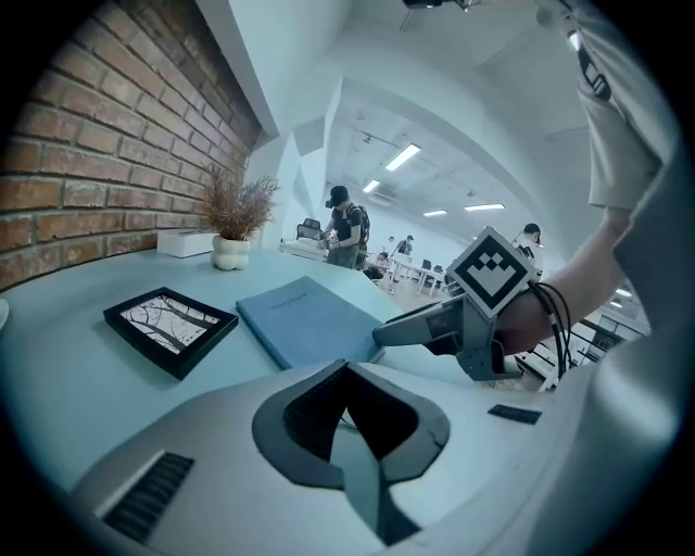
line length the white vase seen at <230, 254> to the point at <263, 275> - 10.3 cm
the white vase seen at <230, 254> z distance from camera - 36.4 cm
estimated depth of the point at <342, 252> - 175.7 cm
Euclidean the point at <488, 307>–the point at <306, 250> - 138.1 cm
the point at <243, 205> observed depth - 34.0 cm
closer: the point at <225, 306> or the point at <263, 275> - the point at <225, 306>
